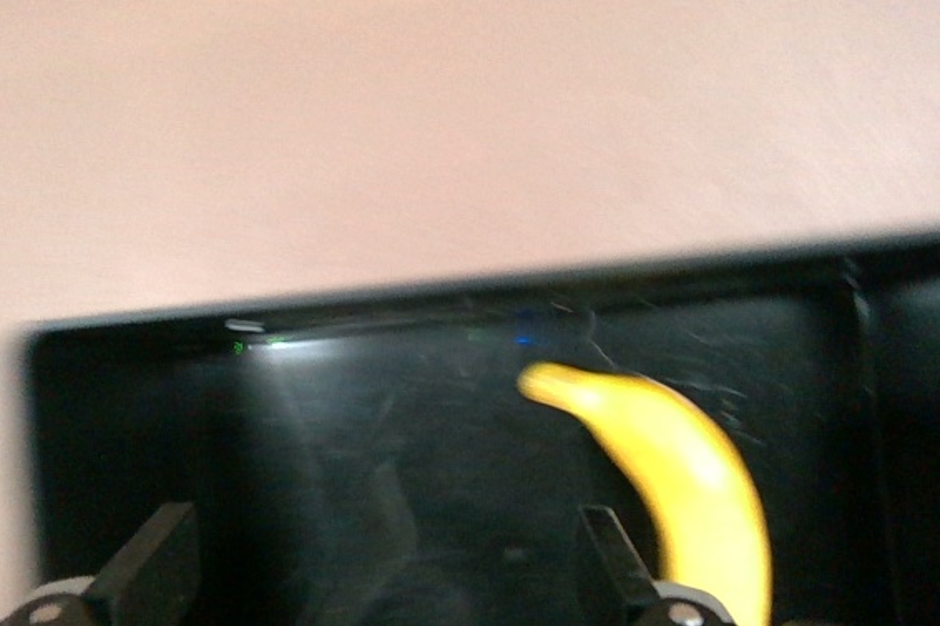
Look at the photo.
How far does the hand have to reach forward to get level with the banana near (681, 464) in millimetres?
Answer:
84 millimetres
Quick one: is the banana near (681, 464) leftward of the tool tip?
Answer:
no
